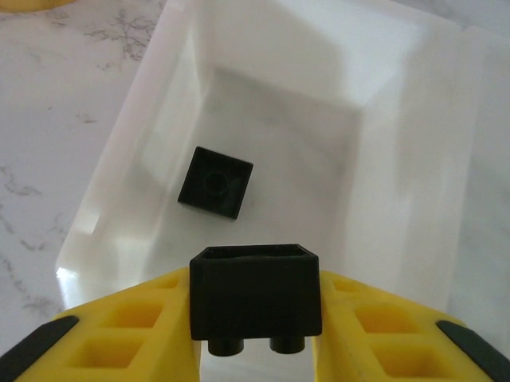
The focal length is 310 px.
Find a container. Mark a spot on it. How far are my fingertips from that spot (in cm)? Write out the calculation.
Where the fingertips would meet: at (257, 286), depth ≈ 9.5 cm
Container: at (346, 99), depth ≈ 19.1 cm
Forward = object depth − fingertip depth = 19.1 − 9.5 = 9.6 cm
Right of the fingertips ≈ 5.6 cm
Down from the fingertips ≈ -8.5 cm
Total distance = √(forward² + right² + down²) = √(9.6² + 5.6² + (-8.5)²) = 14.0 cm
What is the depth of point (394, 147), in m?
0.142
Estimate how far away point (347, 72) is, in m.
0.169
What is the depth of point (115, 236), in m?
0.116
